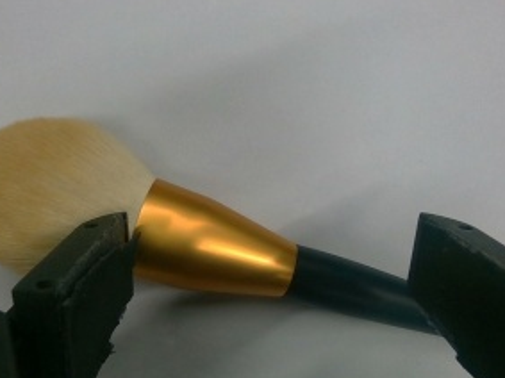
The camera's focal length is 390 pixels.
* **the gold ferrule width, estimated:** 22 millimetres.
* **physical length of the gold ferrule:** 41 millimetres.
